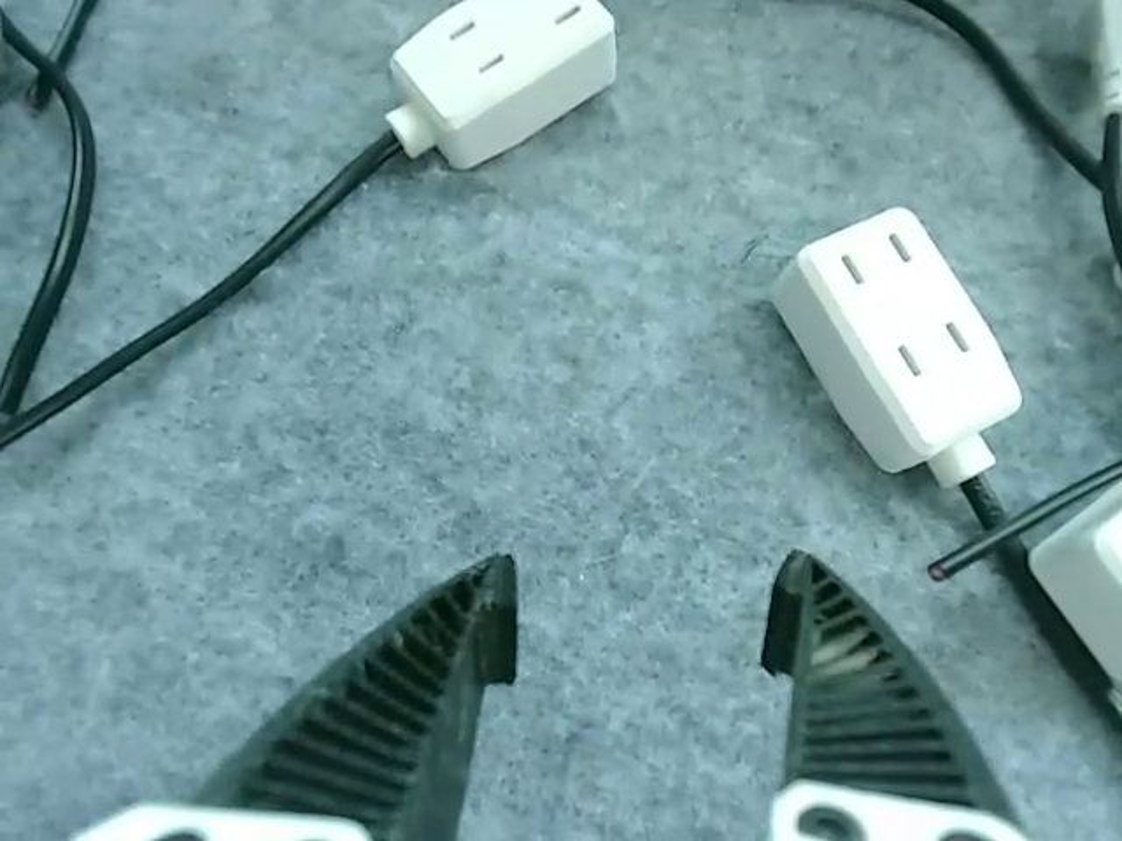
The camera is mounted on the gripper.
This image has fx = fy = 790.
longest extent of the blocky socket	0.058m
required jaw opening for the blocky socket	0.034m
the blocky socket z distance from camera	0.161m
